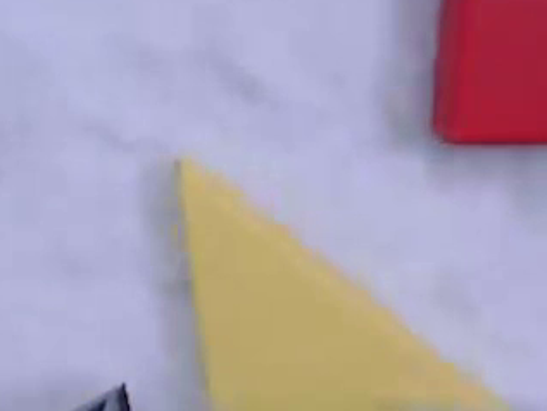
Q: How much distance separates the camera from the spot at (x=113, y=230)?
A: 11.9cm
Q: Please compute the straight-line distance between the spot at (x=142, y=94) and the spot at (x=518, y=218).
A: 5.8cm
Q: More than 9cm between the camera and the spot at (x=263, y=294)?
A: yes
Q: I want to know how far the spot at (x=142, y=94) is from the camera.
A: 11.4cm
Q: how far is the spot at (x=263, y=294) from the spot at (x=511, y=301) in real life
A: 3.8cm
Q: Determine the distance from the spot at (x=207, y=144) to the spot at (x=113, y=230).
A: 2.0cm
